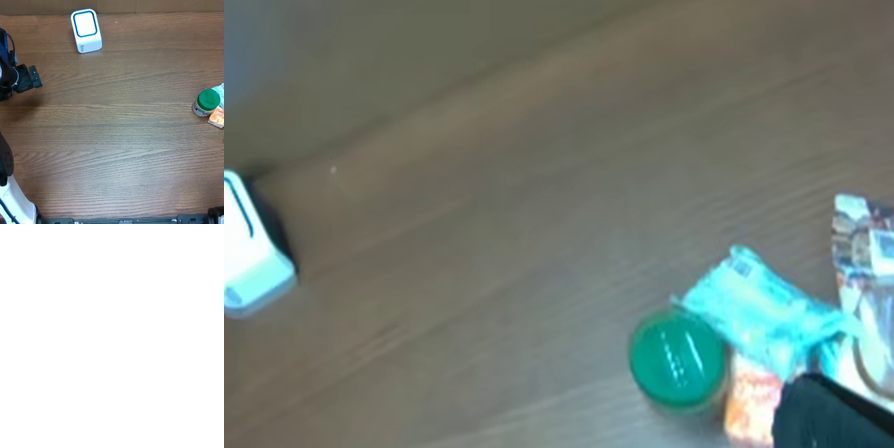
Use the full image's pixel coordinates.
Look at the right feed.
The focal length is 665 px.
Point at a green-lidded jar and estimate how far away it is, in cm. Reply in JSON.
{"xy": [675, 361], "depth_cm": 46.6}
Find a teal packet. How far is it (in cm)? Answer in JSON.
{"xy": [758, 305], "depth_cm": 51.2}
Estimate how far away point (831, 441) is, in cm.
8.2
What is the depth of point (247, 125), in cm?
77.1
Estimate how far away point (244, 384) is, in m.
0.691
